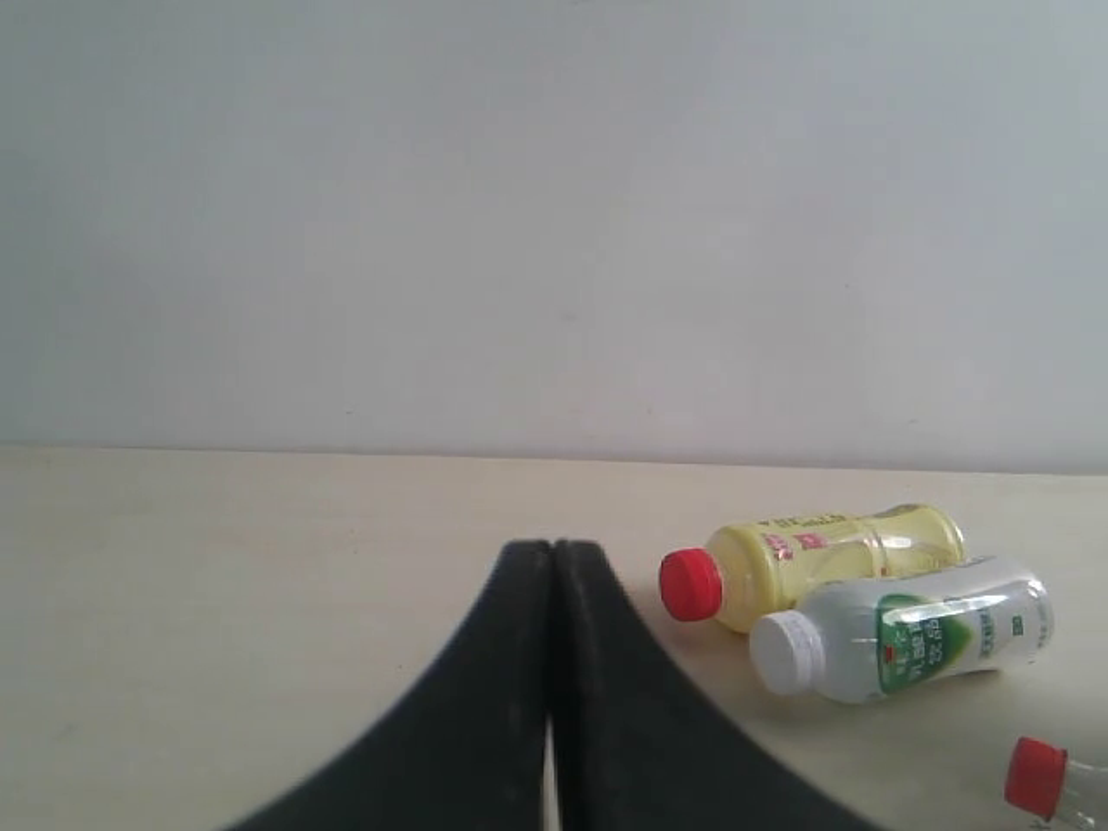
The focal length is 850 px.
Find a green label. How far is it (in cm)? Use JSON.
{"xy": [921, 639], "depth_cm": 44.6}
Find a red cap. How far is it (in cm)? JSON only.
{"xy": [689, 580], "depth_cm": 49.1}
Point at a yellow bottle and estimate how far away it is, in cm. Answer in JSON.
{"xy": [752, 572], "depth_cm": 48.9}
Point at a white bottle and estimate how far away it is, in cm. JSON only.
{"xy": [859, 641], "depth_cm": 43.6}
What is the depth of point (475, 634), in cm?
8.9
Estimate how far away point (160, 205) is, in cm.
61.9
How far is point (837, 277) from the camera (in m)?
0.719
